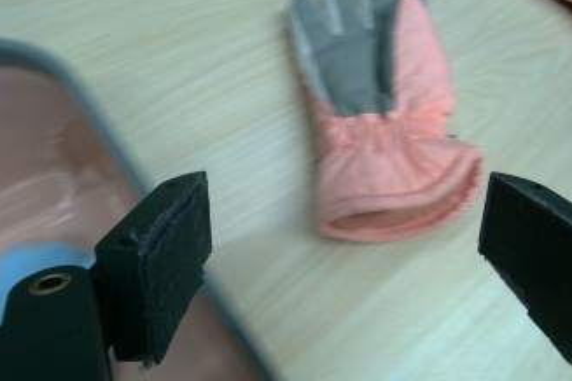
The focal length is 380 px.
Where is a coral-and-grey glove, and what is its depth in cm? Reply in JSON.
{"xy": [399, 173], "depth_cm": 19.5}
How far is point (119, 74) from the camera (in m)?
0.25
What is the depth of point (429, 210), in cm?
22.1
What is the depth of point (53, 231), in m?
0.20
